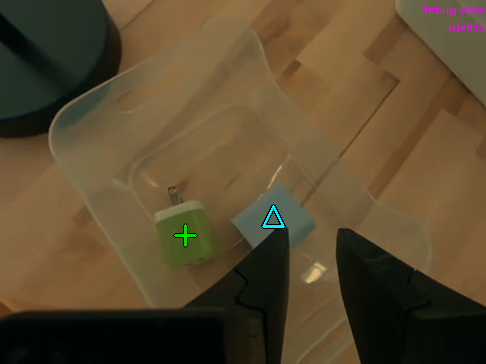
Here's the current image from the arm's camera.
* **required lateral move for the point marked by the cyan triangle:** left
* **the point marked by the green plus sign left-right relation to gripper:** left
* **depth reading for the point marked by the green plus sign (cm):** 21.1
